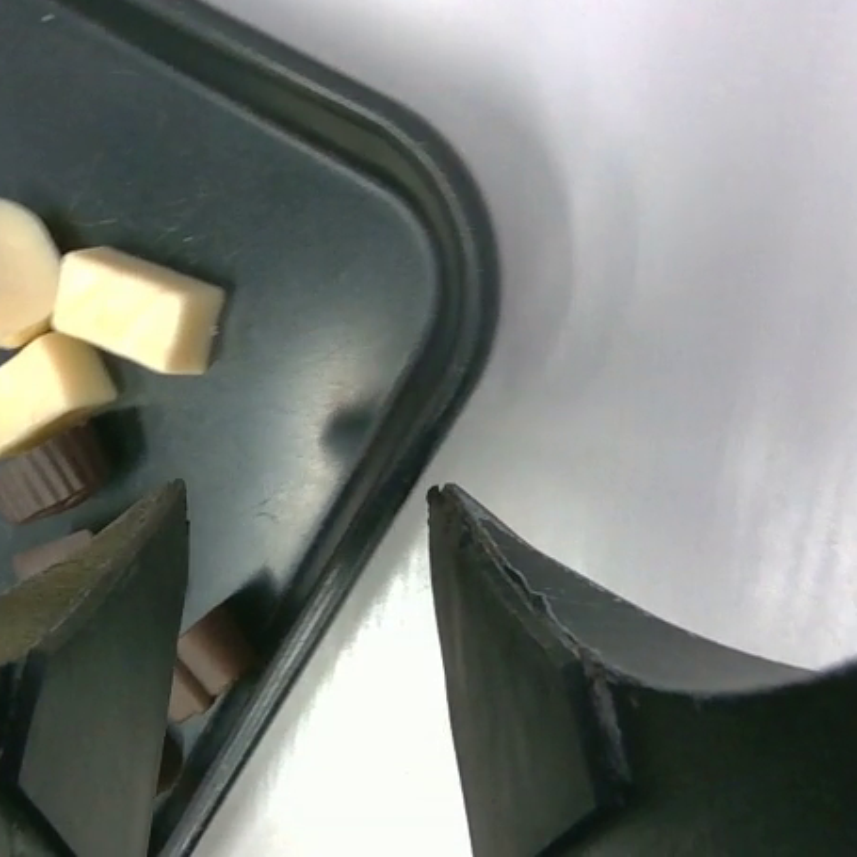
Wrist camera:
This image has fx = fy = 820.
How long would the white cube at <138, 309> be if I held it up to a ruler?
3.7 centimeters end to end.
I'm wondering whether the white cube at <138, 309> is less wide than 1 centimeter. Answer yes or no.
no
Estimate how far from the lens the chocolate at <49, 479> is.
It's roughly 19.0 centimeters from the lens.
